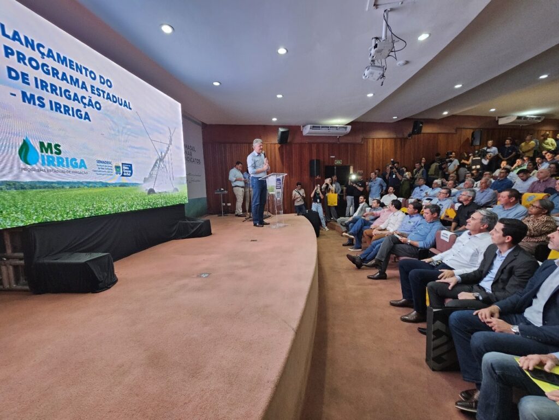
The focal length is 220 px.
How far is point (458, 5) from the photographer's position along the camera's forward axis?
2545 millimetres

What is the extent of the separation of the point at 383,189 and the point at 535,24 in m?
4.77

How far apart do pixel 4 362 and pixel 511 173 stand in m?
8.84

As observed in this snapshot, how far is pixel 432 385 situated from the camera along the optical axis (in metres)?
1.45

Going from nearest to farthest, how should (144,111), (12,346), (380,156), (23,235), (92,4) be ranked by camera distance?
(12,346), (23,235), (92,4), (144,111), (380,156)

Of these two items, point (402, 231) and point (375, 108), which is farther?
point (375, 108)

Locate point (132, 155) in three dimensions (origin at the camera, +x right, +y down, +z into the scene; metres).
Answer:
(-1.98, -0.74, 2.99)

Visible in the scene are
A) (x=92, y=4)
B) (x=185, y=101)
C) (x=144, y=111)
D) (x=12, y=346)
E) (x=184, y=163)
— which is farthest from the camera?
(x=185, y=101)

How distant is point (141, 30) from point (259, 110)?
367cm

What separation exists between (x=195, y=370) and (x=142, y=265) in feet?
6.29

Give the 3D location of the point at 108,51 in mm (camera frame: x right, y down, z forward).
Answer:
(-2523, -2329, 3279)

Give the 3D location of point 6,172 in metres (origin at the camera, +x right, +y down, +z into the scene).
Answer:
(-2.11, -0.29, 1.72)

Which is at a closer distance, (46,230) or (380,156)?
(46,230)

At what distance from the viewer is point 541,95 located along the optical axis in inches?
265

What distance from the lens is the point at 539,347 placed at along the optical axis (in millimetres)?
1132

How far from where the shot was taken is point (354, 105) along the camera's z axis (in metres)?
5.98

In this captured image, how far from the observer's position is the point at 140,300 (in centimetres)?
171

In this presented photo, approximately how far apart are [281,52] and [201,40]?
1.18 meters

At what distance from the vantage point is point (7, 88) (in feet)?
5.61

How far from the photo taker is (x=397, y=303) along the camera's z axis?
2.43m

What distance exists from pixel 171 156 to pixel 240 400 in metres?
3.98

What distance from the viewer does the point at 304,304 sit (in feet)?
5.09

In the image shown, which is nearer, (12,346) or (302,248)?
(12,346)
